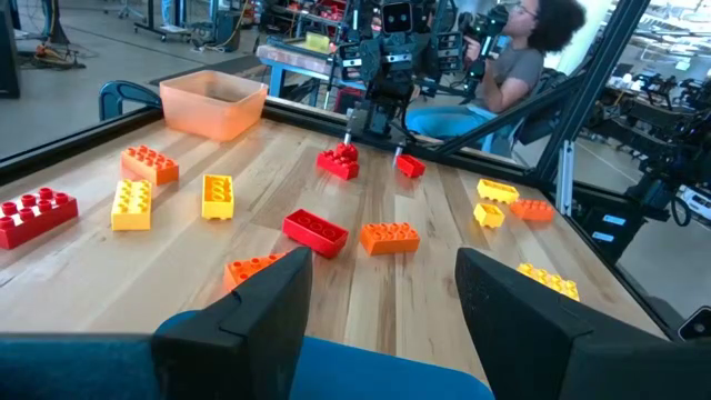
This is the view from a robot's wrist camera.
Going 10 centimeters along the direction the fingers point: short of the yellow block located at (131, 200) still? Return JSON. -> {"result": true}
From the jaws, how far left or right is the red block located at (46, 209), in centimetres? Return JSON. Use signs: + is right. -> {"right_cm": -28.5}
The orange two-by-four block located at (386, 238) closer than 20 centimeters to the fingertips? Return JSON. -> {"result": false}
gripper pushed 9 centimeters where it points... still short of the red block located at (46, 209)? Return JSON. -> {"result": true}
left shift needed to align gripper with the yellow block located at (131, 200)? Return JSON. -> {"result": true}
